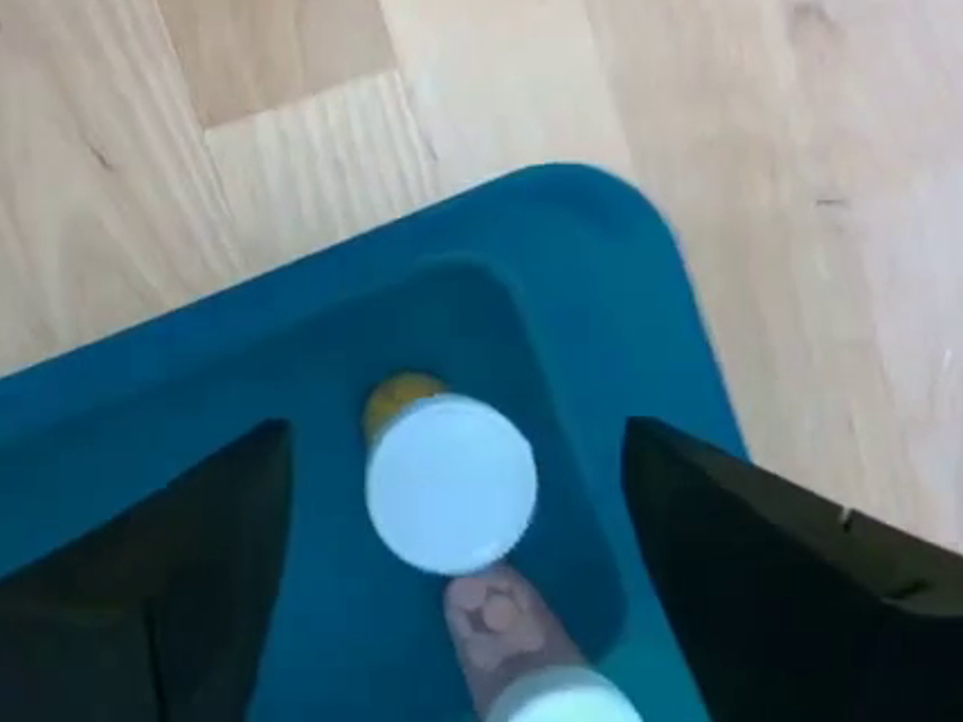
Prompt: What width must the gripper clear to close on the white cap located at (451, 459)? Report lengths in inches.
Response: 1.0 inches

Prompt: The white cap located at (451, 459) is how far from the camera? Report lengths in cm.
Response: 10.9 centimeters

